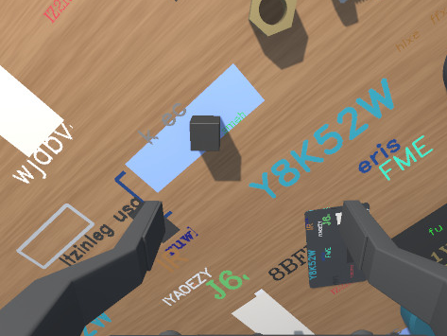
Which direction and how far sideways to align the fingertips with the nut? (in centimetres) right 2.2 centimeters
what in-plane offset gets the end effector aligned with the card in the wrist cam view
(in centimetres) right 7.3 centimeters, down 10.7 centimeters
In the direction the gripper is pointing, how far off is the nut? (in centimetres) approx. 9.6 centimeters
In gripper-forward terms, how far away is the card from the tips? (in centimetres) approx. 11.2 centimeters
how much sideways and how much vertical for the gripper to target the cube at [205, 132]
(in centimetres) left 2.8 centimeters, up 0.7 centimeters
